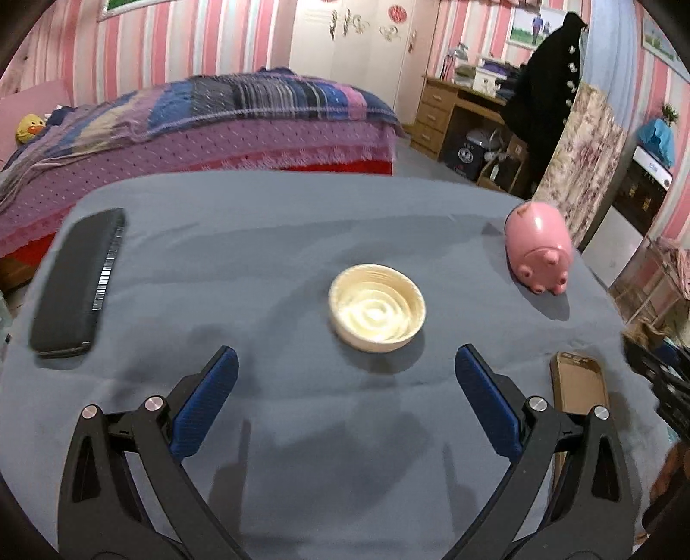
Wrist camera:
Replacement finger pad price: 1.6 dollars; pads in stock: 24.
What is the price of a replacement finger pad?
A replacement finger pad costs 1.6 dollars.

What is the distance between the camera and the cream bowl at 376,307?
Close to 17.0 cm.

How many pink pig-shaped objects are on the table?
Just one

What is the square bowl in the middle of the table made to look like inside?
The bowl in the middle is round, not square, and it has ring-like ridges inside.

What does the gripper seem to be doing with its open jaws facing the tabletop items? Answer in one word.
Grasping

